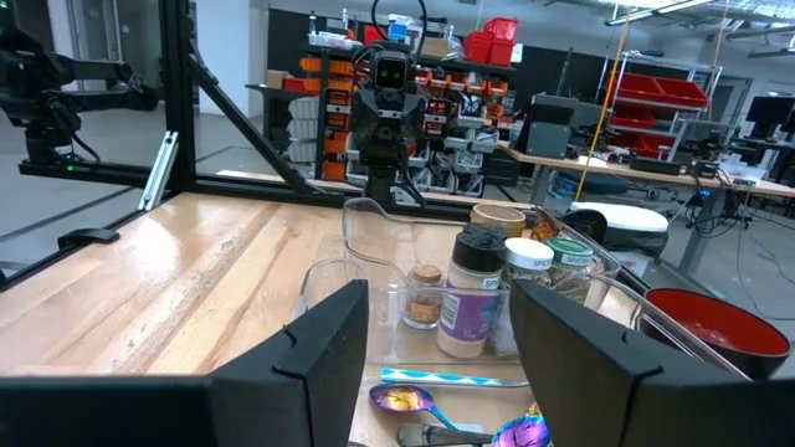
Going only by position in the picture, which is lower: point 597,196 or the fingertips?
the fingertips
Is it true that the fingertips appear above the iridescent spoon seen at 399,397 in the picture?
yes
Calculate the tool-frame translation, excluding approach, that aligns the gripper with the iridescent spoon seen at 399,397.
left by 0.010 metres, down by 0.169 metres
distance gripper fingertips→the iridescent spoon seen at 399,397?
~0.219 metres
